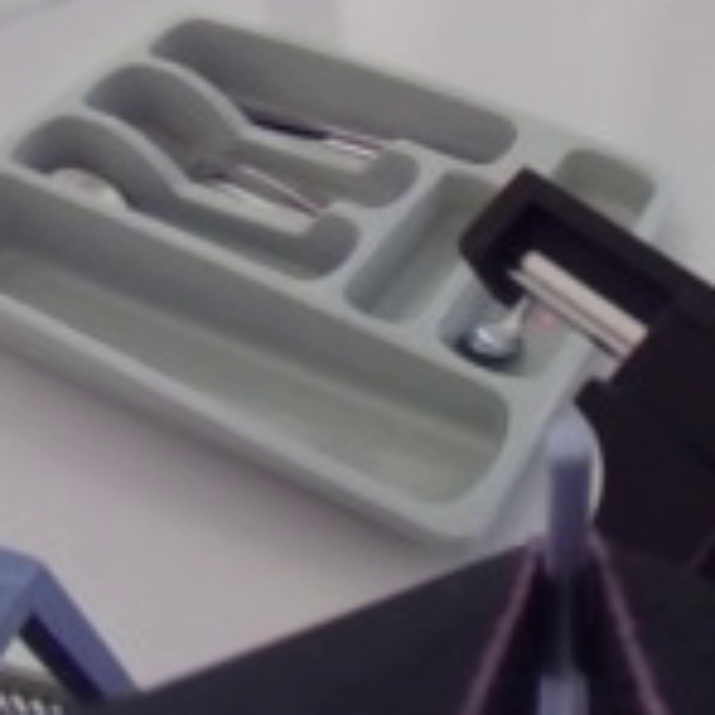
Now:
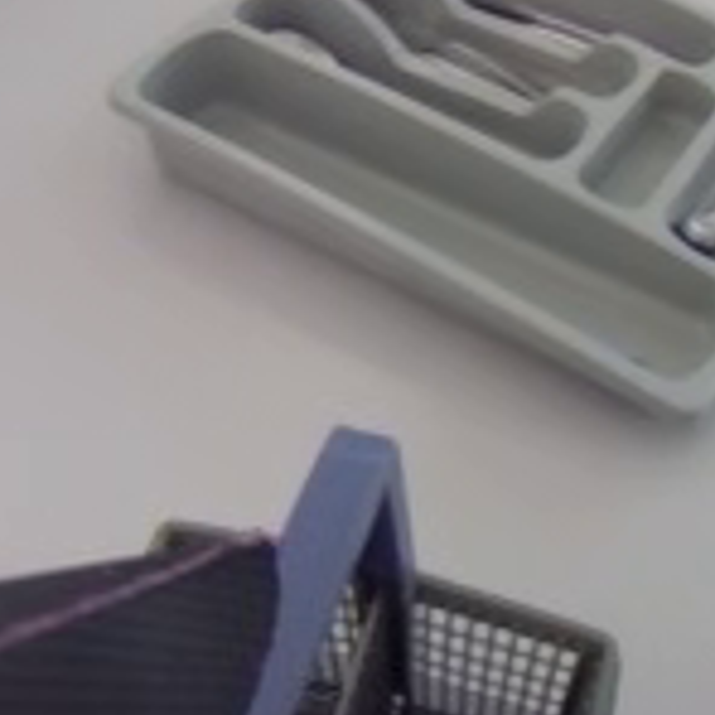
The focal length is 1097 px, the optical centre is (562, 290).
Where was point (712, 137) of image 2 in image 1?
hidden
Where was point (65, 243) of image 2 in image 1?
out of view
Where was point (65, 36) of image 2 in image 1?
out of view
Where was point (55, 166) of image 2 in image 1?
out of view
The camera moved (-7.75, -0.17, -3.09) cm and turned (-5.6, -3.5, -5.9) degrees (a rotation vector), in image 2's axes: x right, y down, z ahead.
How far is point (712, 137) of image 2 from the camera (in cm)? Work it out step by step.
Same point in image 1: hidden, so can't triangulate
Estimated depth ~ 60.0 cm
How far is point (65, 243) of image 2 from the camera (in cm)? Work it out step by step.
Same point in image 1: out of view, so can't triangulate
Estimated depth ~ 55.4 cm
